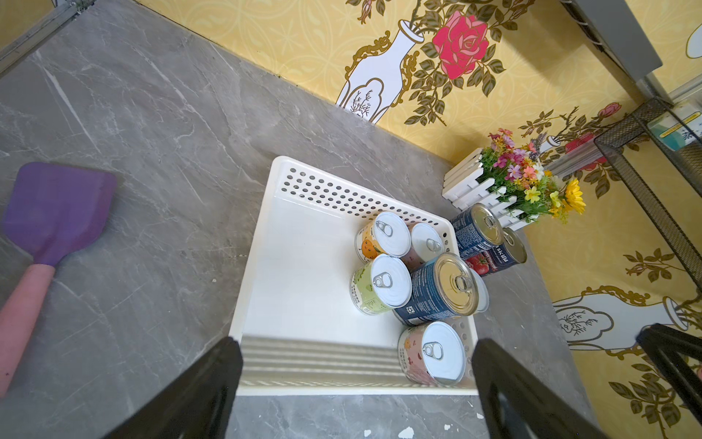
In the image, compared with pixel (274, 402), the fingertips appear higher.
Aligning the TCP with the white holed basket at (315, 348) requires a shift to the left.
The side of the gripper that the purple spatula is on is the left.
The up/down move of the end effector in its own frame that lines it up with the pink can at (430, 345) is 8.6 inches down.
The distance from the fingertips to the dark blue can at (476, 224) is 17.0 inches.
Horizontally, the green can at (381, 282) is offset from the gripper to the right.
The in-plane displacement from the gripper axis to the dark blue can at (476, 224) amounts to 9.1 inches to the right and 5.4 inches down.
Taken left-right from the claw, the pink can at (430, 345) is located 4.3 inches to the right.
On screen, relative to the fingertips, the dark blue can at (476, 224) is higher.
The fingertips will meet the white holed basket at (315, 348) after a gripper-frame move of 1.9 inches to the left, 8.3 inches down and 6.1 inches forward.
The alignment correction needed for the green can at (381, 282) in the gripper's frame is 1.6 inches to the right and 6.1 inches down.
